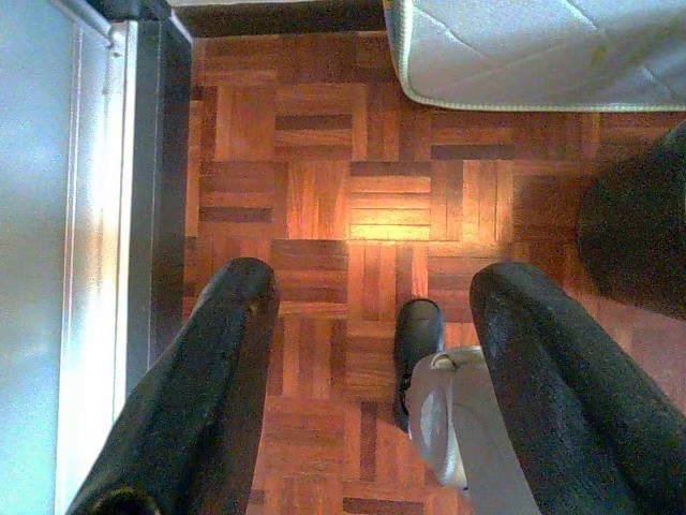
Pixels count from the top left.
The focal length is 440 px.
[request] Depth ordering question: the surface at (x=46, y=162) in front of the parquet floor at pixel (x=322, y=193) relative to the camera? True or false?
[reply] true
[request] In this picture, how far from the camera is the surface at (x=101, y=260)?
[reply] 59.3 centimeters
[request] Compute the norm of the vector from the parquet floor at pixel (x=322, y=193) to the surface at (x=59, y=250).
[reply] 36.3 centimeters
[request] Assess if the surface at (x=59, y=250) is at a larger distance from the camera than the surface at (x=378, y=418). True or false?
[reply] false
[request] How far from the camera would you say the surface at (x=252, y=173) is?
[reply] 68.9 centimeters
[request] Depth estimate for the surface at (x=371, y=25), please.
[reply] 66.0 centimeters
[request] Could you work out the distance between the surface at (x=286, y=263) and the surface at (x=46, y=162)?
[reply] 33.7 centimeters
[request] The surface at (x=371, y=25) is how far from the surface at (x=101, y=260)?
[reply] 52.3 centimeters
